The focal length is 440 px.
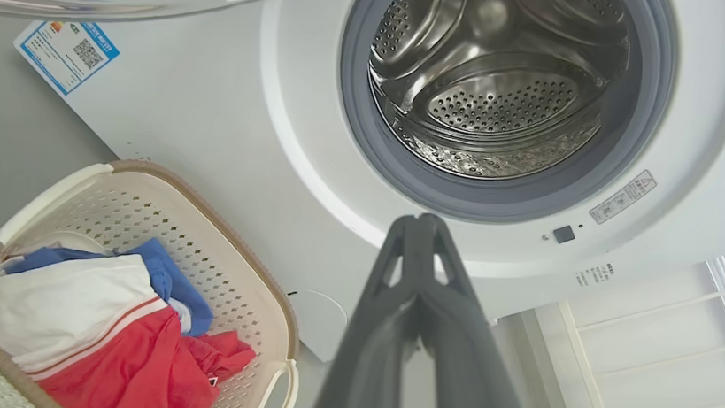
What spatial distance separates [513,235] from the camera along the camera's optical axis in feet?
1.760

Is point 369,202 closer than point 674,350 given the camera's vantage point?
Yes

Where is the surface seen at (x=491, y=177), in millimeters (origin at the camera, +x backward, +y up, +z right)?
(-548, 35, 167)

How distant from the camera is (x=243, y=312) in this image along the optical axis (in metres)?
0.582

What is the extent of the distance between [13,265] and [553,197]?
1.818 ft

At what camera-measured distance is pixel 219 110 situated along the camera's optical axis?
1.690 feet

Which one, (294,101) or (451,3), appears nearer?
(294,101)

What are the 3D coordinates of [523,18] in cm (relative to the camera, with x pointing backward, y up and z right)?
(-71.3, 32.5, 27.7)

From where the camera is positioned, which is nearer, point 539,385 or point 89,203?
point 89,203

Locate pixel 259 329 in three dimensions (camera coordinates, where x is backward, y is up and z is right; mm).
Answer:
(-577, -159, -128)

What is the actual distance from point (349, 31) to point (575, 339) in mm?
1928

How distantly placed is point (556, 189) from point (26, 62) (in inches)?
25.82

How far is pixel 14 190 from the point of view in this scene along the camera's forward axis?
0.512 m

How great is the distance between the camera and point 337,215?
0.562m

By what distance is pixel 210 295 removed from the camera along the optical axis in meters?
0.582

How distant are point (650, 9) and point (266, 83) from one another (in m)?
0.388

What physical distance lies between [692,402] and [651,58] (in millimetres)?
1980

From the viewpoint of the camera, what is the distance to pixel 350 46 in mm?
448

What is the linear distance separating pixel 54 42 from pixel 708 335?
2.256m

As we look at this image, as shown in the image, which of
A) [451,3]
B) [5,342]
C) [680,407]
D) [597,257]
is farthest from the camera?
[680,407]

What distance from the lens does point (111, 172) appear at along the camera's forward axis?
1.465 feet

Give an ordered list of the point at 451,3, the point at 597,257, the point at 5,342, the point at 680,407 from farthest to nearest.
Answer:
the point at 680,407, the point at 451,3, the point at 597,257, the point at 5,342

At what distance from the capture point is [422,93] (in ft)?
2.696
